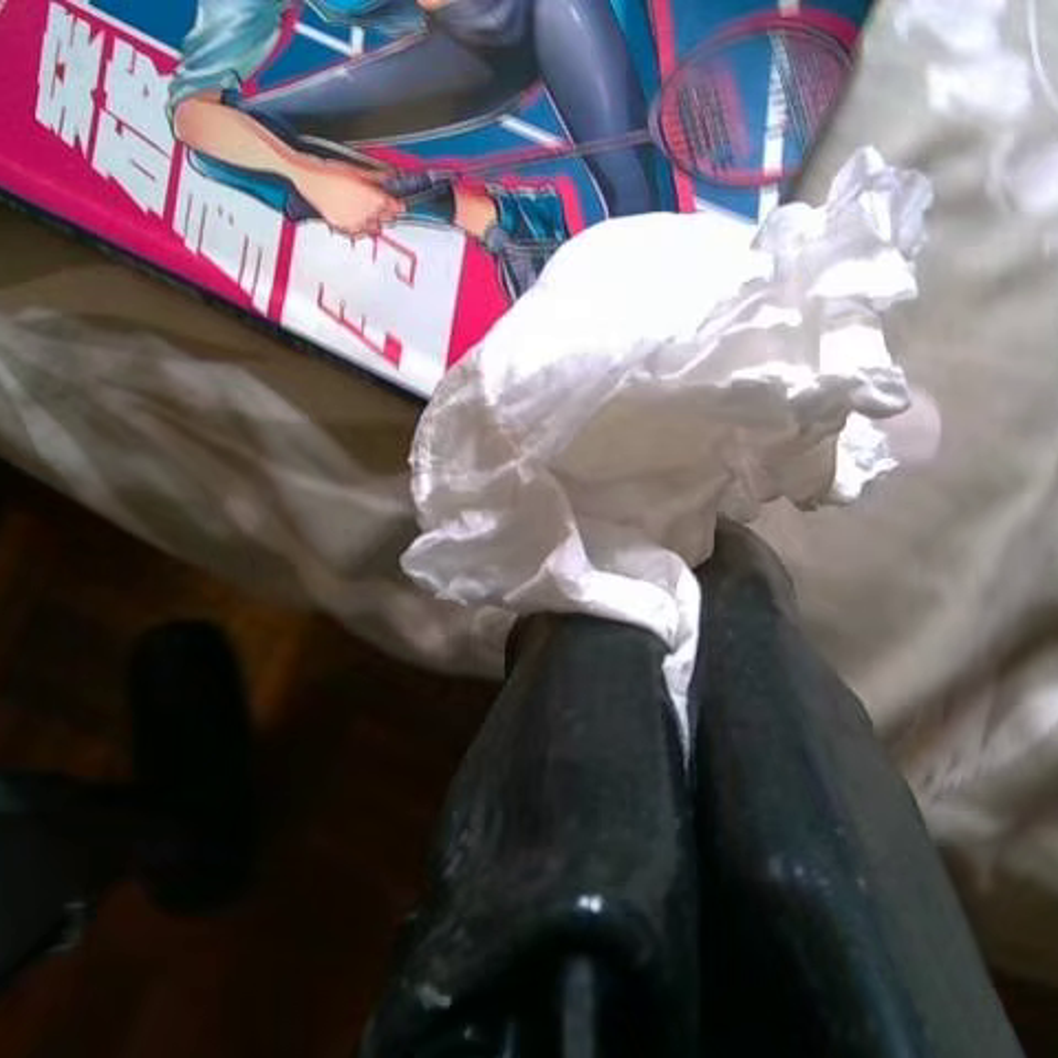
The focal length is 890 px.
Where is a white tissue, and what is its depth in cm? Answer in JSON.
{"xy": [693, 373], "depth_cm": 7.4}
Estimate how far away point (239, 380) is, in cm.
23.0
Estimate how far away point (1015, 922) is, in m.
0.244
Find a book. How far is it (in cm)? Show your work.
Pixel: (358, 170)
Endpoints: (5, 198), (776, 198)
Size in pixels = 776 − 5 = 771 px
True size ≈ 19.2 cm
Depth = focal length × true size / size in pixels = 890 × 19.2 / 771 = 22.2 cm
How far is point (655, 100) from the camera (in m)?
0.218
